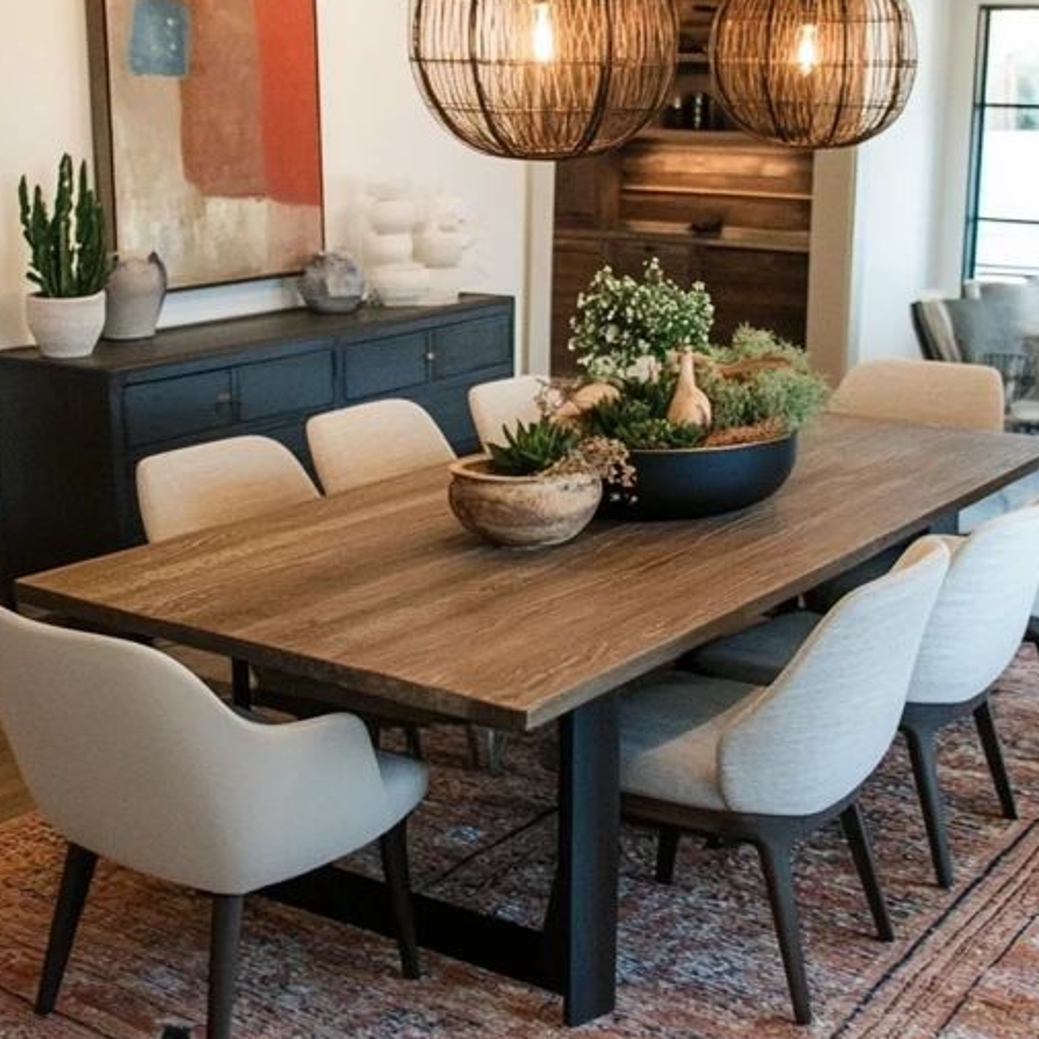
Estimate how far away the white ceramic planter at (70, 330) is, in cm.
500.0
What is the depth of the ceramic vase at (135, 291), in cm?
533.2
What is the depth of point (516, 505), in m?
3.56
